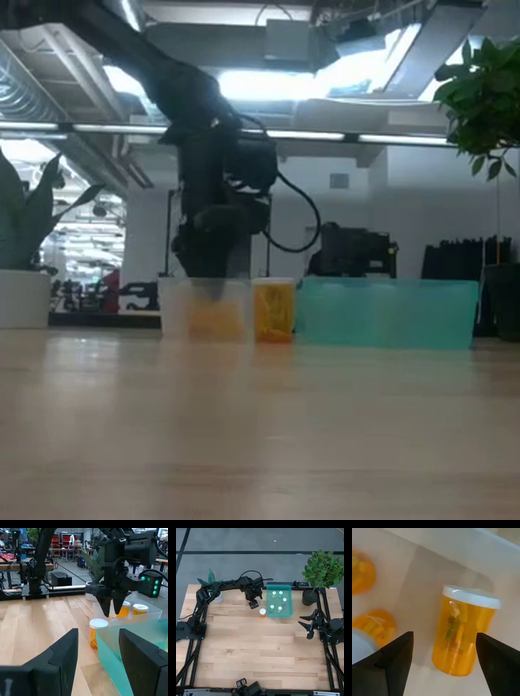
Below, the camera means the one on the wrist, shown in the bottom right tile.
- need to line the fingers up with the orange bottle at 460,633, which way, left or right?
- right
- Gripper-frame vertical error to the orange bottle at 460,633?
- 4 mm up
- Along the viewing direction, how far away is the orange bottle at 460,633?
- 110 mm
